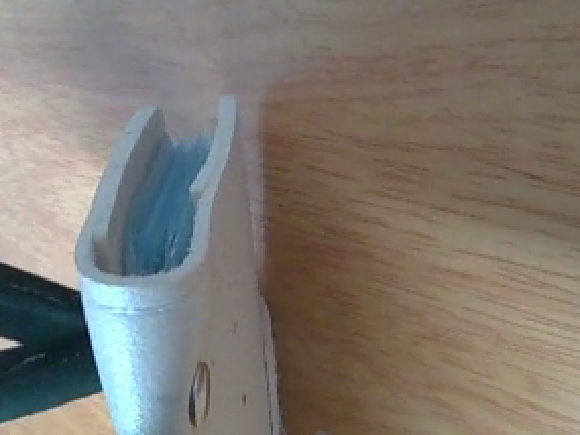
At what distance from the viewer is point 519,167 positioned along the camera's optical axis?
11.9 centimetres

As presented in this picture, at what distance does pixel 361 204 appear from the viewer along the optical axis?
0.14 meters

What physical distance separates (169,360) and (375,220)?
0.224 ft

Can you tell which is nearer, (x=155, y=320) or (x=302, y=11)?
(x=155, y=320)

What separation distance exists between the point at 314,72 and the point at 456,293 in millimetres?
44

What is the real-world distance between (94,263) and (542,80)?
65 mm

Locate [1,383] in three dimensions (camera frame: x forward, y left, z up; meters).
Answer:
(0.143, 0.054, -0.031)

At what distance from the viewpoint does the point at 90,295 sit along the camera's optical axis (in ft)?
0.25

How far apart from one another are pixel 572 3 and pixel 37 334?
0.10 m

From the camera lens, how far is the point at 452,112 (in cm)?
12.4

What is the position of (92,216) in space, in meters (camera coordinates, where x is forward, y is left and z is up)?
(0.095, 0.024, 0.000)

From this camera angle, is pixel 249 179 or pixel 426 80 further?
pixel 249 179

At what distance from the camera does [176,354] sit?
0.258 feet

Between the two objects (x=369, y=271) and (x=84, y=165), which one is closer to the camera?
(x=369, y=271)

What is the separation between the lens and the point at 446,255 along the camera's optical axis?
13.1 centimetres

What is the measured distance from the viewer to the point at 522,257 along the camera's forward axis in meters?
0.12

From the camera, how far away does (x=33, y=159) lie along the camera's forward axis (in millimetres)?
227

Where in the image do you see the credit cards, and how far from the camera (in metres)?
[161, 202], 0.117 metres
